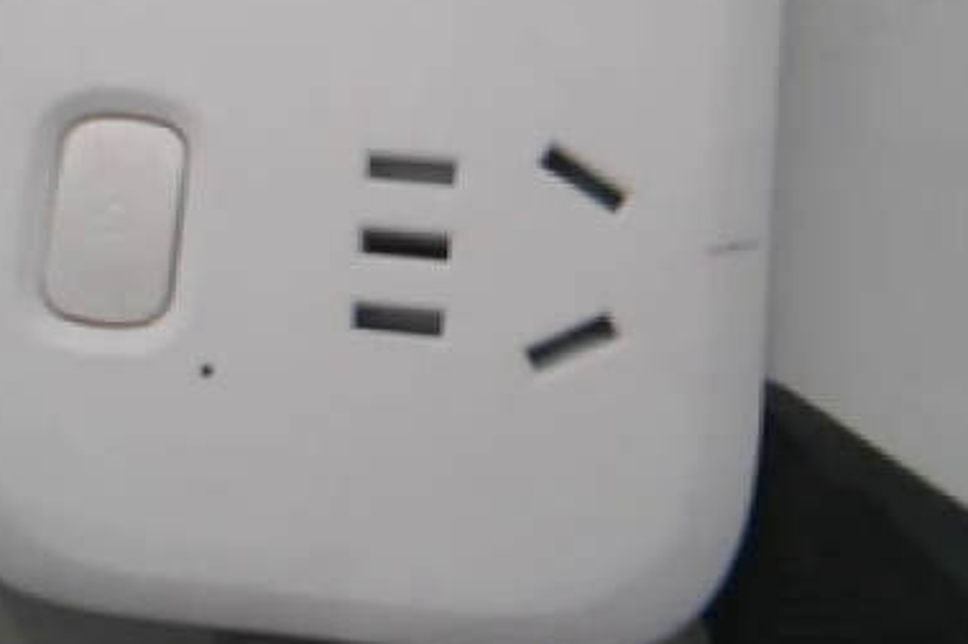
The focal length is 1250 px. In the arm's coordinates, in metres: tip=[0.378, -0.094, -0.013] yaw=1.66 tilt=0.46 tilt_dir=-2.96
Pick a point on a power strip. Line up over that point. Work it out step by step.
Power strip: pixel (356, 481)
Where the gripper would land: (342, 529)
Offset right in the picture ≈ 0.002 m
Offset up in the picture ≈ 0.007 m
Picture right, in the arm's axes = (cos(yaw), sin(yaw)) = (cos(1.66), sin(1.66)) = (-0.089, 0.996)
Picture up, in the arm's axes = (-sin(yaw), cos(yaw)) = (-0.996, -0.089)
Move = offset right × picture right + offset up × picture up = 0.002 × (-0.089, 0.996) + 0.007 × (-0.996, -0.089) = (-0.007, 0.001) m
New position = tip + move = (0.378, -0.094) + (-0.007, 0.001) = (0.371, -0.093) m
Length of the move = √((-0.007)² + 0.001²) = 0.007 m
Already lined up (within 0.02 m)? 0.007 < 0.02, so yes
